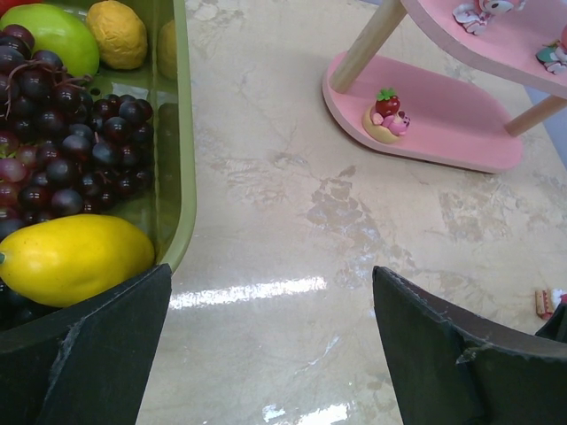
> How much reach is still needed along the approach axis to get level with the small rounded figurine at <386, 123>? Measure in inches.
12.3 in
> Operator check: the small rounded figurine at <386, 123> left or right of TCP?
Right
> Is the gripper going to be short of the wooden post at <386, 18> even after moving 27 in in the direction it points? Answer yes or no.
No
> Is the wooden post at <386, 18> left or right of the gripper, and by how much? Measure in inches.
4.7 in to the right
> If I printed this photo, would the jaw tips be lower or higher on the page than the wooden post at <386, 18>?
Lower
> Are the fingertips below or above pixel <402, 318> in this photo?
Above
